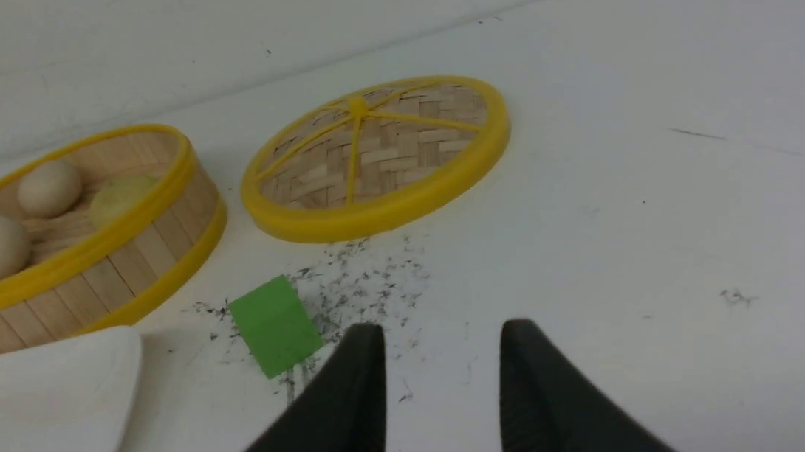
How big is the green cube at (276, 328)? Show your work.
Actual size ≈ 4.6 cm
Edge pixels: (255, 289), (296, 363)
Apparent size = √((296 - 255)² + (363 - 289)²) = 85 px
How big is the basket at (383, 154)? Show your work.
Actual size ≈ 20.9 cm
Edge pixels: (249, 210), (505, 107)
Apparent size = √((505 - 249)² + (210 - 107)²) = 276 px
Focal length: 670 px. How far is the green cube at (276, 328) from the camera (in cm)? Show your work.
Distance = focal length × actual size / apparent size = 670 × 4.6 / 85 = 36.3 cm
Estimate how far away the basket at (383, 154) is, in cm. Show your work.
Distance = focal length × actual size / apparent size = 670 × 20.9 / 276 = 50.7 cm
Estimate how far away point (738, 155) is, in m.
0.408
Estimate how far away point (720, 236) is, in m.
0.353
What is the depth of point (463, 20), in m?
0.765
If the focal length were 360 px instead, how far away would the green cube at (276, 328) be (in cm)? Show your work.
Distance = focal length × actual size / apparent size = 360 × 4.6 / 85 = 19.5 cm
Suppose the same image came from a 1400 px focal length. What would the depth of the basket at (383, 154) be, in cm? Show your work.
Distance = focal length × actual size / apparent size = 1400 × 20.9 / 276 = 106.0 cm
